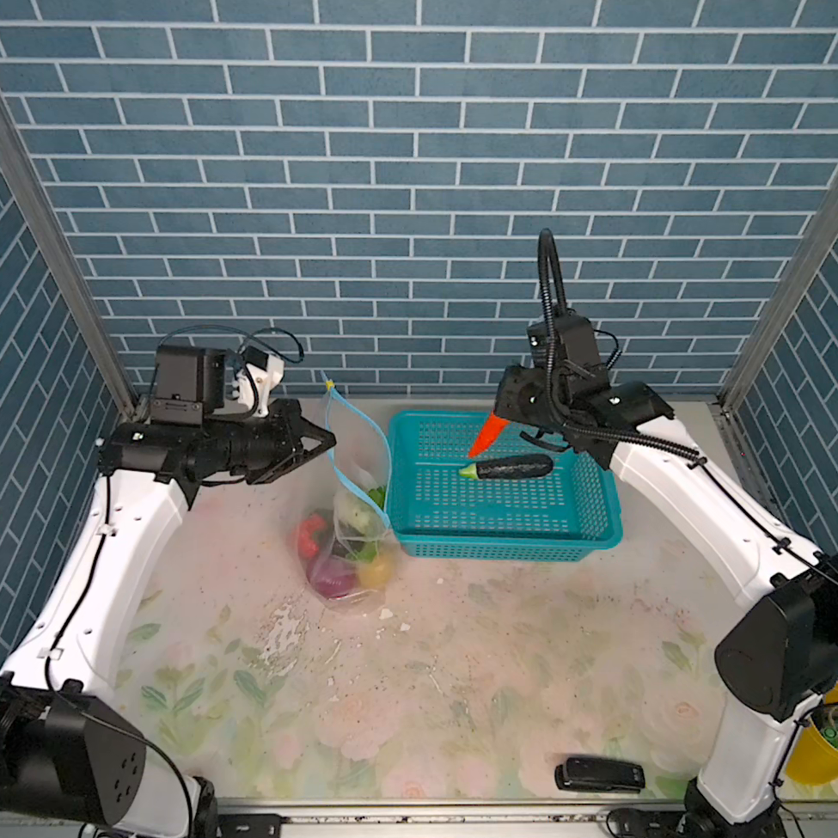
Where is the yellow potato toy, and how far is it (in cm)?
(379, 569), 91.2 cm
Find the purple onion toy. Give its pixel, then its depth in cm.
(333, 577), 91.8 cm
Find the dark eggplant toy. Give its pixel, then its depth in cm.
(487, 471), 108.4 cm
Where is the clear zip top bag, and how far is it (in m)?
(355, 556), 0.838 m
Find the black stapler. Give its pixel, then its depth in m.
(580, 773), 0.773 m
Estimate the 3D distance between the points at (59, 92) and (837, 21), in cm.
99.6
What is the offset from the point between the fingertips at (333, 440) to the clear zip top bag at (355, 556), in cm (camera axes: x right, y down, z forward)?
2.1, 15.2, 7.4
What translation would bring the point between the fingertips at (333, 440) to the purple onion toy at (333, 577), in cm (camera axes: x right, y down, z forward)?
-1.8, 19.5, 15.4
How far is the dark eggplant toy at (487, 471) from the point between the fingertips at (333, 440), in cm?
39.6
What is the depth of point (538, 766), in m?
0.818
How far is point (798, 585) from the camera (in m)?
0.513
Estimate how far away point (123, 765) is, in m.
0.454
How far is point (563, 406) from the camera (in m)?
0.640
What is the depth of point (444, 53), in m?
0.801
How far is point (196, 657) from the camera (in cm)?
90.8
